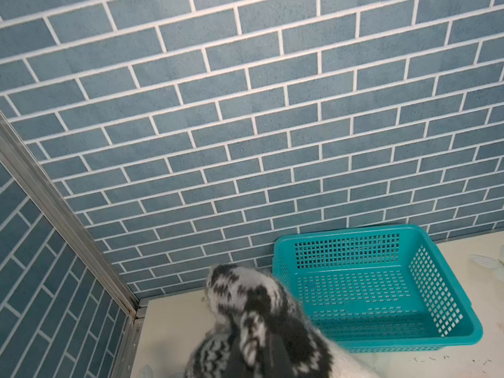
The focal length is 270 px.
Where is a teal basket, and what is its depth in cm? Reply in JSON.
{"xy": [375, 286], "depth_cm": 65.1}
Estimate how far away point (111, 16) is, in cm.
39.3
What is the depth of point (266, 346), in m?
0.081
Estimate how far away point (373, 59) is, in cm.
45.3
